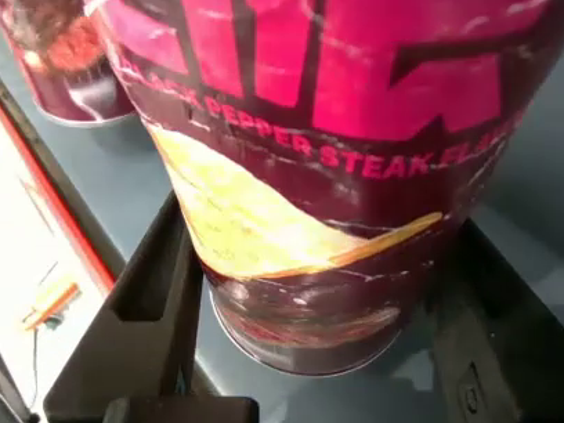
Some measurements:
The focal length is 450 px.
Comparing how far the spot at pixel [111, 180] and the spot at pixel [400, 354] are from the camera, the nearer is the spot at pixel [400, 354].
The scene depth at the spot at pixel [404, 386] is one hundred sixty-five millimetres.
The spot at pixel [96, 151] is at a depth of two hundred forty-one millimetres.
The distance from the spot at pixel [96, 151] to the spot at pixel [400, 354] is one hundred eighty-two millimetres.
The spot at pixel [55, 18] is at a depth of one hundred seventy millimetres.
The actual distance between the spot at pixel [404, 386] and the spot at pixel [328, 414] is close to twenty-nine millimetres.
Measured point to point, the spot at pixel [216, 333] and the spot at pixel [111, 180] are one hundred millimetres apart.
The distance between the lens and the spot at pixel [216, 333] is one hundred eighty-six millimetres.
